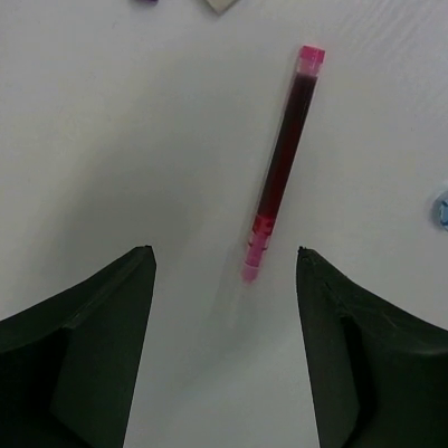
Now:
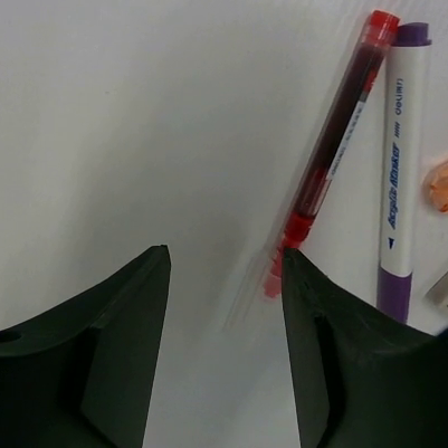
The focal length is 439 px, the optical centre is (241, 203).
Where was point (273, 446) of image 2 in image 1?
out of view
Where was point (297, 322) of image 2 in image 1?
on the gripper
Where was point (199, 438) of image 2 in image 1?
out of view
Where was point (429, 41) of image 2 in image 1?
out of view
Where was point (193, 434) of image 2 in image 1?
out of view
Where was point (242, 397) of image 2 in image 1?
out of view
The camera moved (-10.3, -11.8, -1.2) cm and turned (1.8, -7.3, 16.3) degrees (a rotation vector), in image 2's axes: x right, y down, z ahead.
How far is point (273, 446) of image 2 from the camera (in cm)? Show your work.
In image 1: out of view, so can't triangulate
Estimated depth ≈ 22.0 cm
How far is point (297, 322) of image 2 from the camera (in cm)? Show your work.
In image 1: it moves with the camera, so can't triangulate
Estimated depth ≈ 11.1 cm
